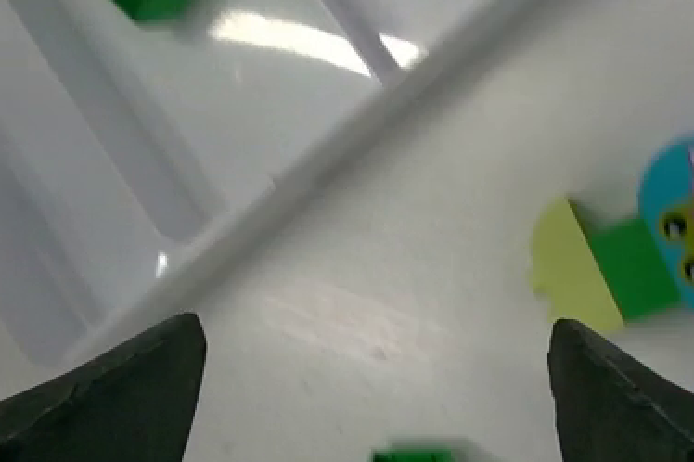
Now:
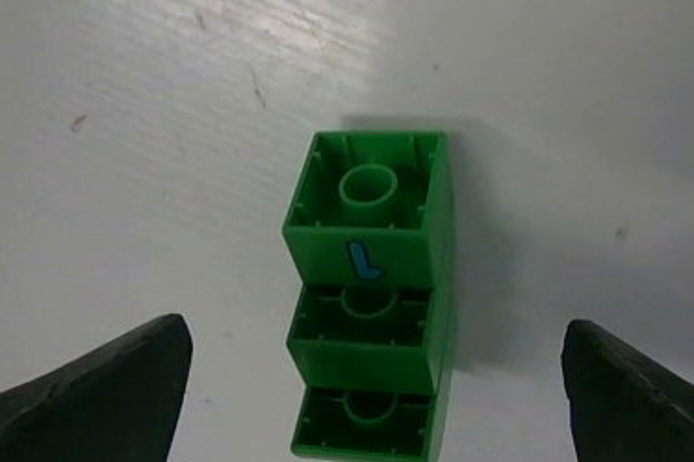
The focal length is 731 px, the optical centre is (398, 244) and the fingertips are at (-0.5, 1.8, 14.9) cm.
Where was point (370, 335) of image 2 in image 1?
out of view
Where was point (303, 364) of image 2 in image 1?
out of view
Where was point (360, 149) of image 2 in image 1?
[399, 460]
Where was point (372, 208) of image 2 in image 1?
out of view
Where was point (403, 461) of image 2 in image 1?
out of view
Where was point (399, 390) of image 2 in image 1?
out of view
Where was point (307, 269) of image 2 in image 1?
out of view
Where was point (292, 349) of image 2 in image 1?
out of view
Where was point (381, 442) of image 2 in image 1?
out of view
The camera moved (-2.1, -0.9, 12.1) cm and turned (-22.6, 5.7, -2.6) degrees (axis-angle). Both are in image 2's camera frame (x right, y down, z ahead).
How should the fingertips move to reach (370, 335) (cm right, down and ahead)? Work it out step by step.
In image 1: out of view, so can't triangulate
Depth by eye: about 16.5 cm
Right of the camera = (x - centre x) * depth / focal length = (370 - 398) * 16.5 / 731 = -0.6 cm
Down from the camera = (y - centre y) * depth / focal length = (335 - 244) * 16.5 / 731 = 2.1 cm
Offset = (right, down, depth) - fingertips = (-0.6, 2.1, 16.5) - (-0.5, 1.8, 14.9) = (-0.1, 0.3, 1.6) cm
Between the fingers? maybe
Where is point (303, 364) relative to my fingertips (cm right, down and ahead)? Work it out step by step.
In image 1: out of view, so can't triangulate
Depth by eye: about 16.6 cm
Right of the camera = (x - centre x) * depth / focal length = (303 - 398) * 16.6 / 731 = -2.2 cm
Down from the camera = (y - centre y) * depth / focal length = (364 - 244) * 16.6 / 731 = 2.7 cm
Offset = (right, down, depth) - fingertips = (-2.2, 2.7, 16.6) - (-0.5, 1.8, 14.9) = (-1.7, 0.9, 1.7) cm
Between the fingers? no
